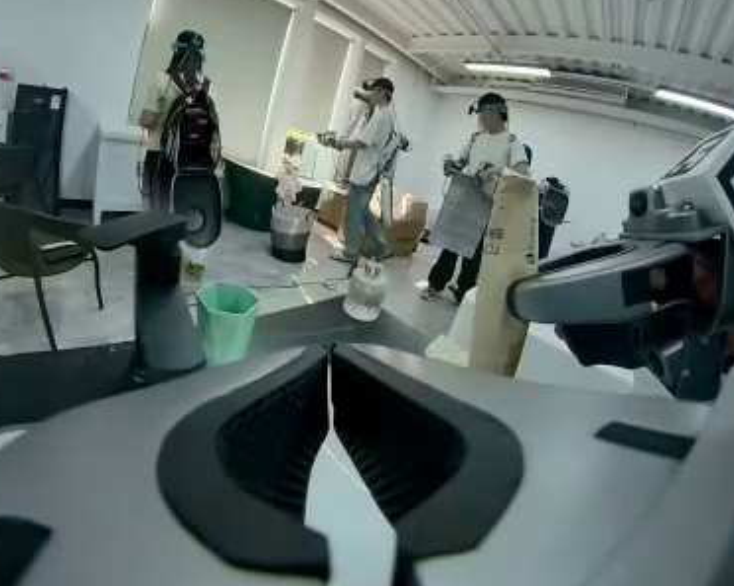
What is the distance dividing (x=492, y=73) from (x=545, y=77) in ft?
3.081

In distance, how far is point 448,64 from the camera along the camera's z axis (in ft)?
12.989

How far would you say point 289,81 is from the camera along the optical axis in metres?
2.749

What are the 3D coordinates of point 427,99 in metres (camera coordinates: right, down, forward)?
(1.193, -3.352, 4.553)

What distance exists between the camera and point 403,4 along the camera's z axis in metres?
2.439

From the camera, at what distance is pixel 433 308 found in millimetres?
2491

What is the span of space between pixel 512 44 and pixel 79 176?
481.6 cm

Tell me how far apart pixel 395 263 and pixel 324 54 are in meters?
2.792

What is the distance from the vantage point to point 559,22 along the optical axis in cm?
200.9

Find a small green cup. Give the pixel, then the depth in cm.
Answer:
(223,320), 29.2 cm

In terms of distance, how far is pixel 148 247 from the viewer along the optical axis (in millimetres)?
219

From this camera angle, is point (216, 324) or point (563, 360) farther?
point (563, 360)

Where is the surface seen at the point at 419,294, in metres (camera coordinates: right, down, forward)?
(0.452, 0.024, 2.648)

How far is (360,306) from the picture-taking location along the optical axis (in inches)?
20.90

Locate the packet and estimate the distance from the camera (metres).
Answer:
(500, 277), 0.182 metres

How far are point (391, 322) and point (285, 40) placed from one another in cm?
356.8

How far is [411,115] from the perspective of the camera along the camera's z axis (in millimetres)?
4463

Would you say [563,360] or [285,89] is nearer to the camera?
[563,360]

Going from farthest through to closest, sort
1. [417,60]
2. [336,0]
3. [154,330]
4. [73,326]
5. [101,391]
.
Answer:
[417,60] → [336,0] → [73,326] → [101,391] → [154,330]
